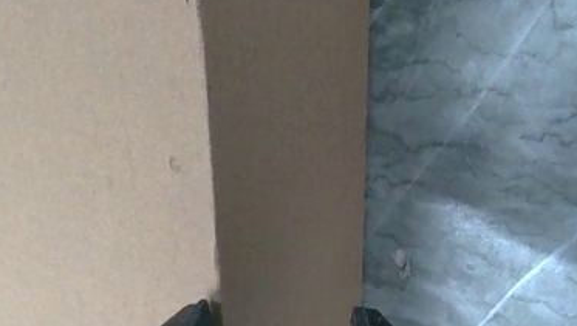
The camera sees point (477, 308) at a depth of 179 millimetres.
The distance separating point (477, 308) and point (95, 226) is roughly 103 millimetres.
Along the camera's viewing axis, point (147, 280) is 159 millimetres out.
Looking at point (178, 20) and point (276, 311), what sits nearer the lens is point (178, 20).
